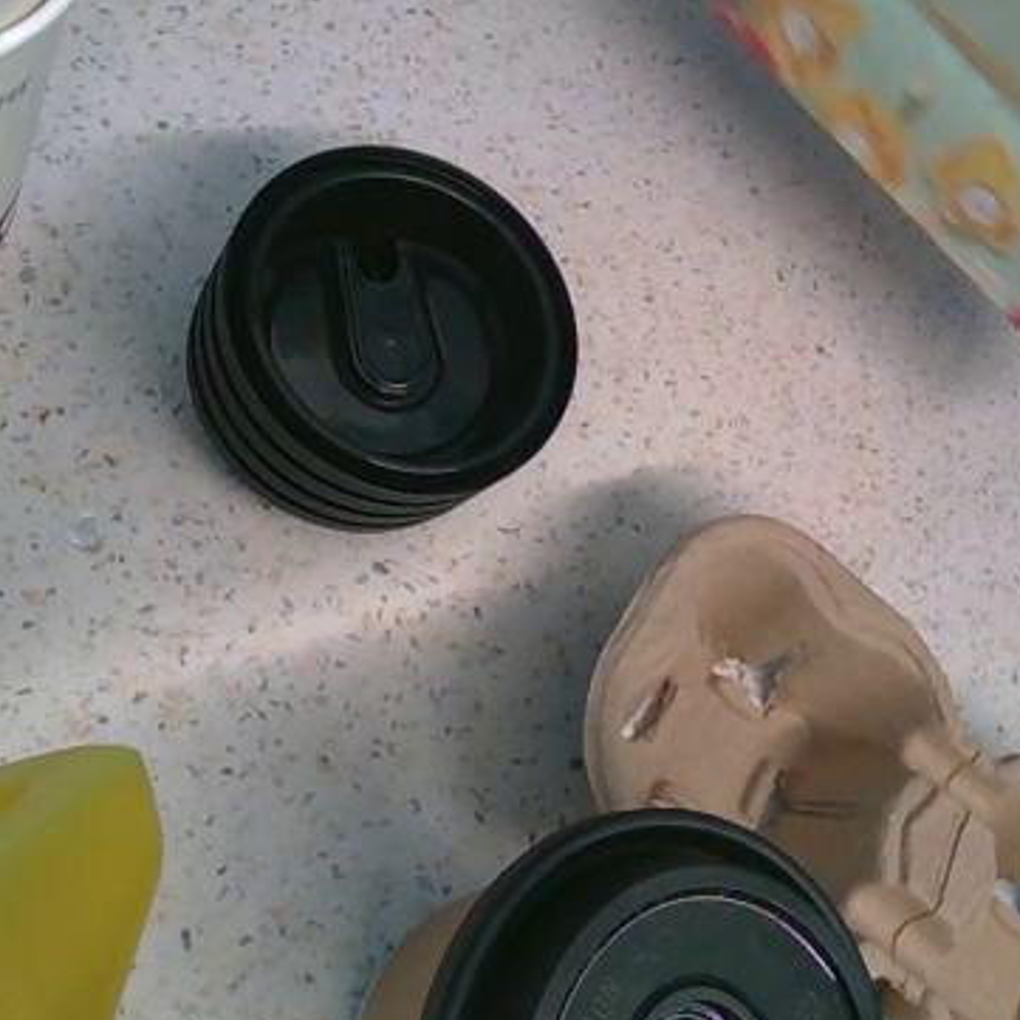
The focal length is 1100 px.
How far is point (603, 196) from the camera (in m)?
0.39
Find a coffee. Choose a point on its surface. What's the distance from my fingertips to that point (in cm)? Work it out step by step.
Where the fingertips would meet: at (602, 806), depth ~ 9.3 cm
Coffee: at (645, 970), depth ~ 17.7 cm
Ahead = object depth - fingertip depth = 17.7 - 9.3 = 8.4 cm
Right of the fingertips ~ 0.8 cm
Down from the fingertips ~ 5.7 cm
Straight-line distance = sqrt(ahead**2 + right**2 + down**2) = sqrt(8.4**2 + 0.8**2 + 5.7**2) = 10.2 cm
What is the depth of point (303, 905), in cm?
25.1
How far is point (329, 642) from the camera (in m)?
0.28
